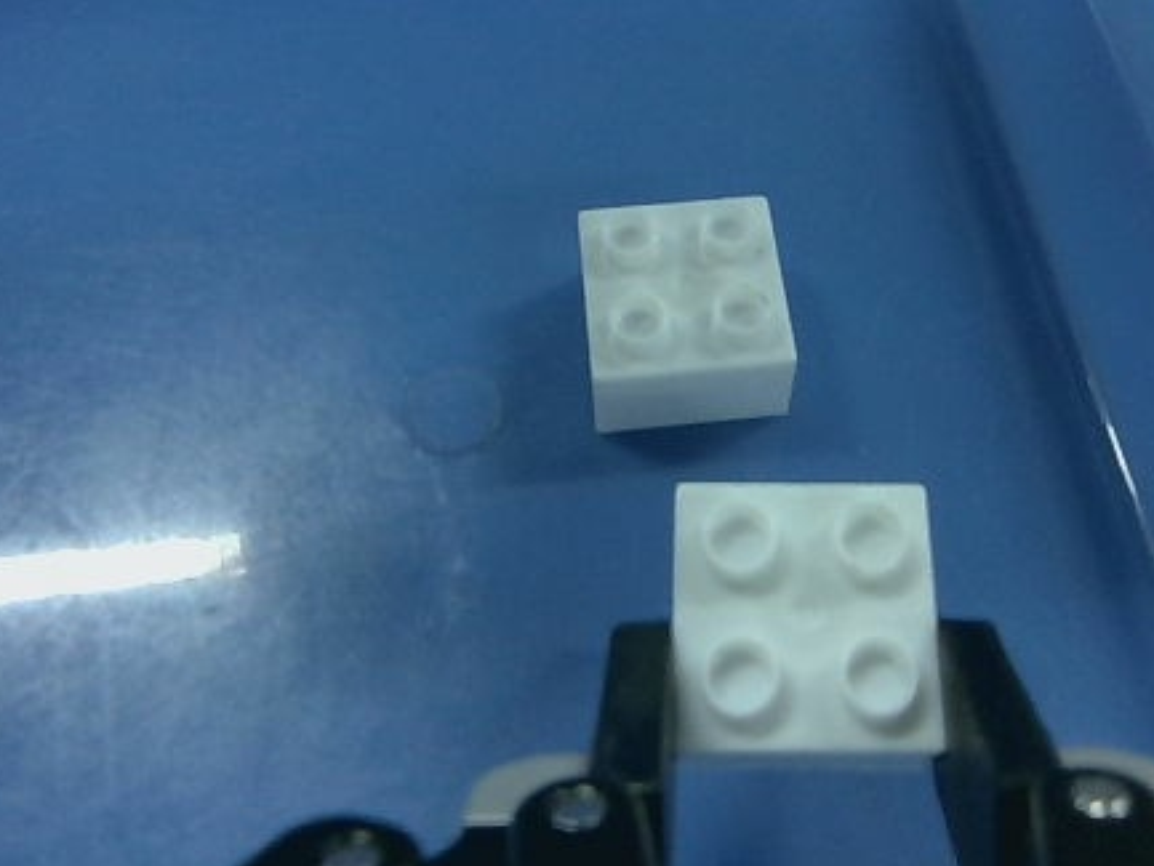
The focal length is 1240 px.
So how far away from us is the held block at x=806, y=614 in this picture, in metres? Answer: Depth: 0.146 metres.
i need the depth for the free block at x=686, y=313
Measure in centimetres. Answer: 19.5 centimetres or so.
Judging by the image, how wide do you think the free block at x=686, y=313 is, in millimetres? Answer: Best guess: 31 millimetres.
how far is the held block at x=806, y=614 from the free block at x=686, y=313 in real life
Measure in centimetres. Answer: That's roughly 6.1 centimetres.
